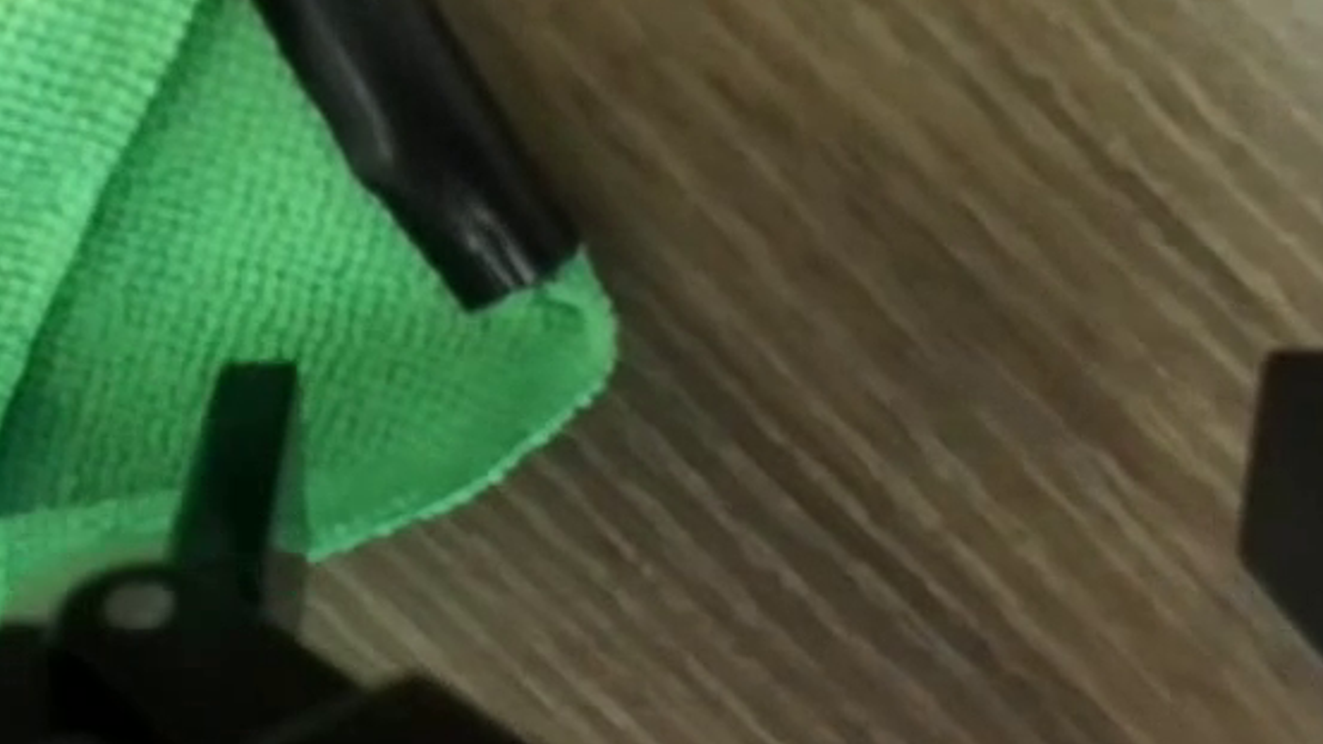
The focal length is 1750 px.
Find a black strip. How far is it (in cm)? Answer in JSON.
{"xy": [403, 63], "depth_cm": 17.1}
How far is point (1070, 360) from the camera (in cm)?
18.1
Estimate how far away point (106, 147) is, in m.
0.170
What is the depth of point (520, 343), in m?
0.179
